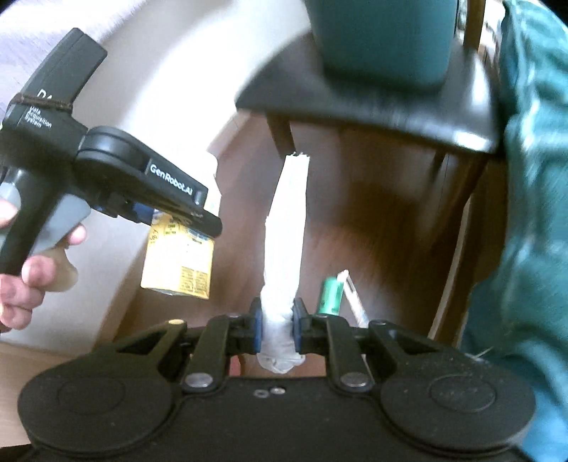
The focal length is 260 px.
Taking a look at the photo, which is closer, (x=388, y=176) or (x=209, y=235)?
(x=209, y=235)

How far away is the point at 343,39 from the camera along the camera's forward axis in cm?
26.0

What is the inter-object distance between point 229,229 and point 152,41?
63.8 centimetres

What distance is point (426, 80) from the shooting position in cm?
25.5

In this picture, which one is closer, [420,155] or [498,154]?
[498,154]

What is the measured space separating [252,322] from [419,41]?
1.087 ft

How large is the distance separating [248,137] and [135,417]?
1.04m

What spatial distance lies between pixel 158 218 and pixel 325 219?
0.62 meters

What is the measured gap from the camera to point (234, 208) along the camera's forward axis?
86.3 centimetres

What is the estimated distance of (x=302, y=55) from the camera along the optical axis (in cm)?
38.6

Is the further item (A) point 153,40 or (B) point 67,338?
(B) point 67,338

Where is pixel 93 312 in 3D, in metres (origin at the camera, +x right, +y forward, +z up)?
(-0.614, 0.693, -0.234)

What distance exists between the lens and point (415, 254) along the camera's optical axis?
2.124 feet

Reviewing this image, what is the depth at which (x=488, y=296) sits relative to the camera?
27.2 cm

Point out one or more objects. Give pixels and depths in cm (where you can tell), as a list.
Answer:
- teal container (382,39): 23.0 cm
- crumpled white tissue (286,242)
- thin wrapper stick (351,295): 65.7 cm
- green tube (330,291): 63.4 cm
- wood floor (373,220): 71.8 cm
- dark stool (373,107): 29.5 cm

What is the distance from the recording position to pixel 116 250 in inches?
28.16

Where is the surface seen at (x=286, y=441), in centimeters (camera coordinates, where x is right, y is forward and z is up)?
(0.1, 3.8, -3.7)

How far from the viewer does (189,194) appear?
0.491 feet
